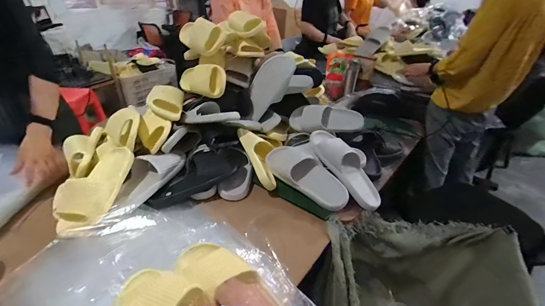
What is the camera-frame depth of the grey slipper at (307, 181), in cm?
77.7
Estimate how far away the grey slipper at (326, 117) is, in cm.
97.9
